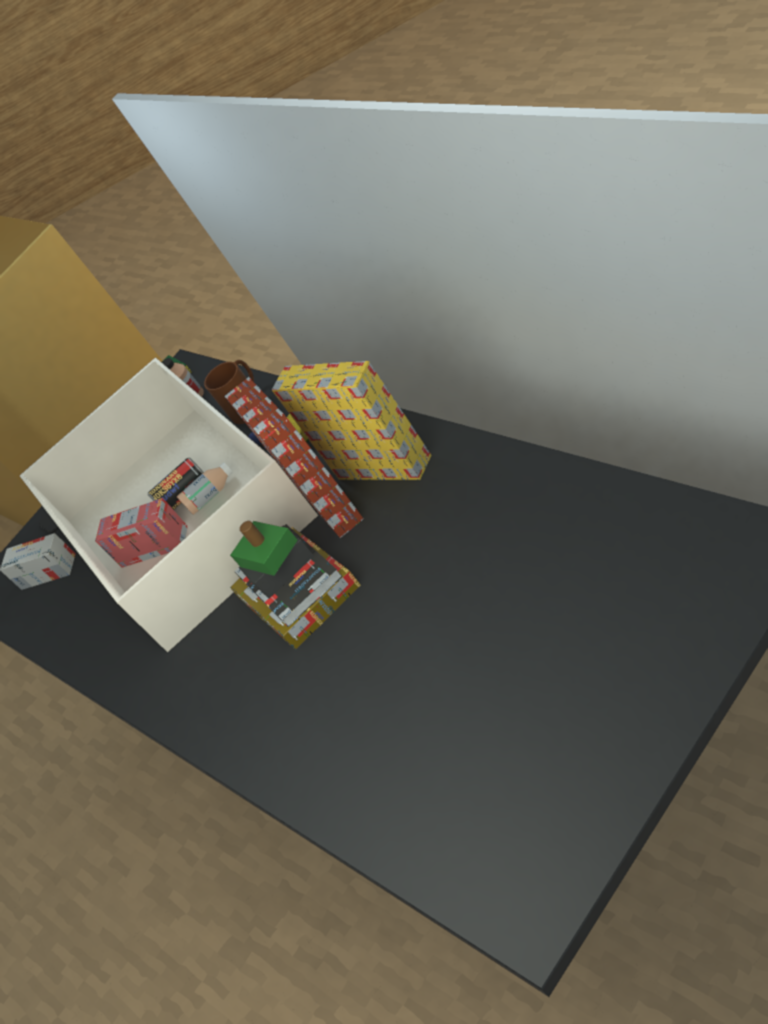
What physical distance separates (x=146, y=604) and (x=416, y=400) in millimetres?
1061

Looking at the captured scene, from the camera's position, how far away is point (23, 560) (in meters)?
2.859

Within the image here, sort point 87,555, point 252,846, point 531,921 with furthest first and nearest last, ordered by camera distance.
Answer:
point 252,846, point 87,555, point 531,921

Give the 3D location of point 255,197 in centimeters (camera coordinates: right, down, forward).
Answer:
(-28.9, -70.8, 294.4)

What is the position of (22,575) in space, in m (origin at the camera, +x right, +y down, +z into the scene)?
(-0.798, 0.140, 2.890)

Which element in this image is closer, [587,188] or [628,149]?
[628,149]

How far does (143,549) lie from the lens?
2.754m

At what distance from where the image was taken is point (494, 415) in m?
3.081

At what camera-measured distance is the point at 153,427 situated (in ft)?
9.918

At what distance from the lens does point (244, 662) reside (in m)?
2.448

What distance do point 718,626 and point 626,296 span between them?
2.183 ft

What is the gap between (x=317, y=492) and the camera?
2.465m

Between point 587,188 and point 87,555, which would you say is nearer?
point 587,188

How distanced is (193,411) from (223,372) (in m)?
0.169

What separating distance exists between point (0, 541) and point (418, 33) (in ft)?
9.100

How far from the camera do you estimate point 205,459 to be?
2.914 metres

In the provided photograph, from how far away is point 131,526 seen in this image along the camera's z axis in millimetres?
2712
